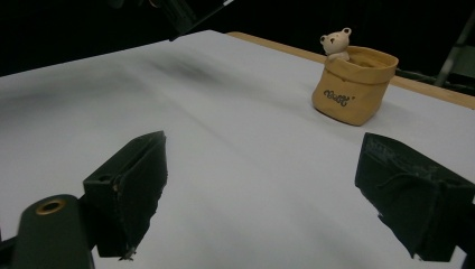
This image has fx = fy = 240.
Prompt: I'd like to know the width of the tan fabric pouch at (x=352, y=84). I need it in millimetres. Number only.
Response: 72

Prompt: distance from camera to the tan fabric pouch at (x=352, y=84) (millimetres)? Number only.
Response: 278

